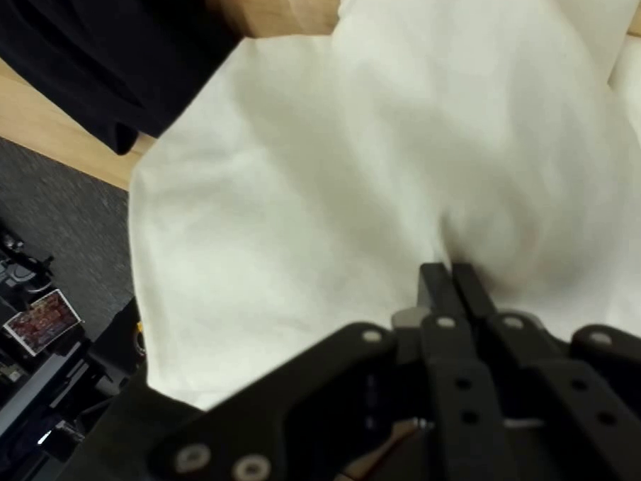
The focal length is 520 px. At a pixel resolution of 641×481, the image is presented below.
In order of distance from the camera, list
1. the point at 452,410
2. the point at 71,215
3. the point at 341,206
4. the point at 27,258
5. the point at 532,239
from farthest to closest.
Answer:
the point at 27,258, the point at 71,215, the point at 341,206, the point at 532,239, the point at 452,410

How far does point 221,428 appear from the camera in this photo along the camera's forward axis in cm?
9.0

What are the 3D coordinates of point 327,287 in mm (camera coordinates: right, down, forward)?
(3, 16, 182)

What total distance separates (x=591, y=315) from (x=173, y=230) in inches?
6.01

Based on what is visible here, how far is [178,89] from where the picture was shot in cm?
27.3

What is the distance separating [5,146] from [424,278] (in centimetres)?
373.7

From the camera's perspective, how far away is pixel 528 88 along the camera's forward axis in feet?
0.55

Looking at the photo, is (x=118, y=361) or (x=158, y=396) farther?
(x=118, y=361)

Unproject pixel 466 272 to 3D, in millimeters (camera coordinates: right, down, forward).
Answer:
(44, 10, 155)

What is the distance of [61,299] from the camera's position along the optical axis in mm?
5297

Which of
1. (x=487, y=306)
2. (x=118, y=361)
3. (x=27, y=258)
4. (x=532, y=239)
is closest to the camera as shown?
(x=487, y=306)

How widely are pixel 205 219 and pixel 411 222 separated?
78 mm

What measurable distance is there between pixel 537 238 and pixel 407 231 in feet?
0.14

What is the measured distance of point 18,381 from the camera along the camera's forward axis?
5.25 meters

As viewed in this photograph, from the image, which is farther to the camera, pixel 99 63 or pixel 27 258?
pixel 27 258

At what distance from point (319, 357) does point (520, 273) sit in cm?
8.7

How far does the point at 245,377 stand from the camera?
0.19 metres

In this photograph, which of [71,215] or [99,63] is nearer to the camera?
[99,63]

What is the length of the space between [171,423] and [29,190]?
91.54 inches

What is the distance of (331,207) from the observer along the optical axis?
19.0cm

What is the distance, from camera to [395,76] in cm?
18.8

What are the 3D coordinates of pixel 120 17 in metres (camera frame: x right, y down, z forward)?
(-0.094, -0.105, 0.253)

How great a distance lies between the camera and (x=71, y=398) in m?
6.16
